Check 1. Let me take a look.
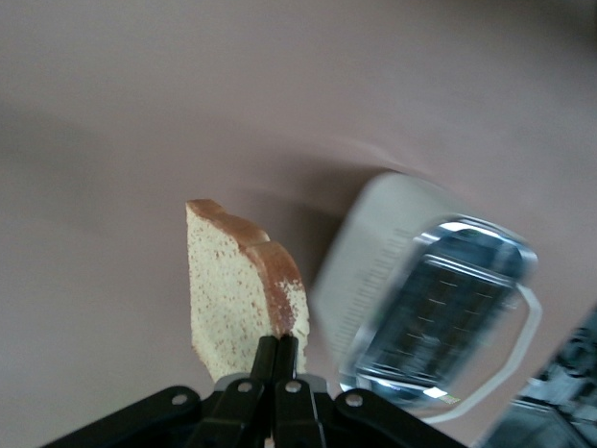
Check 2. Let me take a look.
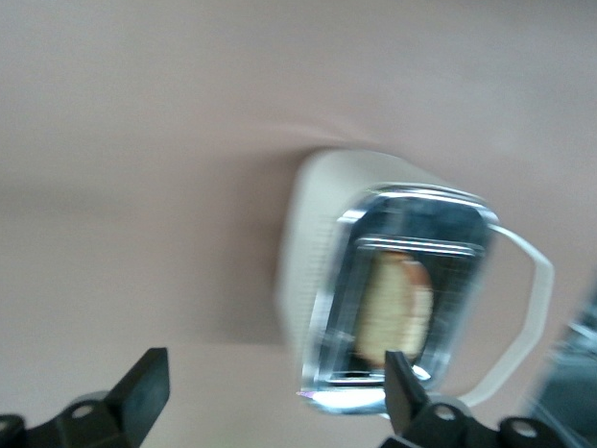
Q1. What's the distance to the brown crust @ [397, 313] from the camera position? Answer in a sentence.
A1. I'd estimate 12.5 in.

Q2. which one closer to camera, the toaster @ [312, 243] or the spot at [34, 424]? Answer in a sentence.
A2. The toaster @ [312, 243] is closer.

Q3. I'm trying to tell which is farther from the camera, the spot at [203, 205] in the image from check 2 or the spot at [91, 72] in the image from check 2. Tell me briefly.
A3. Probably the spot at [203, 205] in the image from check 2.

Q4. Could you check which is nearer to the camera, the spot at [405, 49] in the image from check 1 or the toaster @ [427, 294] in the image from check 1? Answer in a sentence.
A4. The toaster @ [427, 294] in the image from check 1 is the nearer one.

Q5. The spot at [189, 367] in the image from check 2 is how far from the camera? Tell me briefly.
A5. About 21.2 in.

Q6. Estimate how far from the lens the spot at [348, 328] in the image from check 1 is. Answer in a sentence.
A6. It's about 16.8 in away.

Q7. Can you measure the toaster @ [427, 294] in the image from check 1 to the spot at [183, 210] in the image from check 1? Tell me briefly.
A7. Looks like 12.5 in.

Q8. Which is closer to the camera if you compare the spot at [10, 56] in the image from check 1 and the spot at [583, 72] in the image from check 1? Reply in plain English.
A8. The spot at [10, 56] in the image from check 1, I think.

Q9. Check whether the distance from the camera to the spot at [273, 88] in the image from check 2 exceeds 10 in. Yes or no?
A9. yes

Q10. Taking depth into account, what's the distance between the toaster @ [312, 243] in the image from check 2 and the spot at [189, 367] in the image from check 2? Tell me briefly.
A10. Looks like 11.8 in.

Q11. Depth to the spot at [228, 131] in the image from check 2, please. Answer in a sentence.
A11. It's roughly 16.9 in from the lens.

